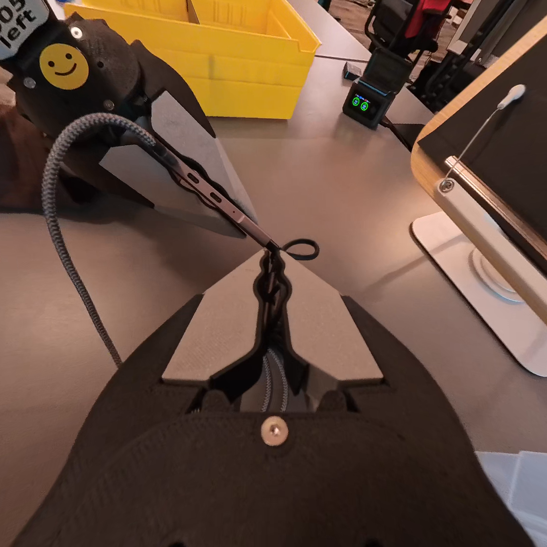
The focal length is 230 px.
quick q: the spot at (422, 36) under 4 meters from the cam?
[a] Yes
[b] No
a
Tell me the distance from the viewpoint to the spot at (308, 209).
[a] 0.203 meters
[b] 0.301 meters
b
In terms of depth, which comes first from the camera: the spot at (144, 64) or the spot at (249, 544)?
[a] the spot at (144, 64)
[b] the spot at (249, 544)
b
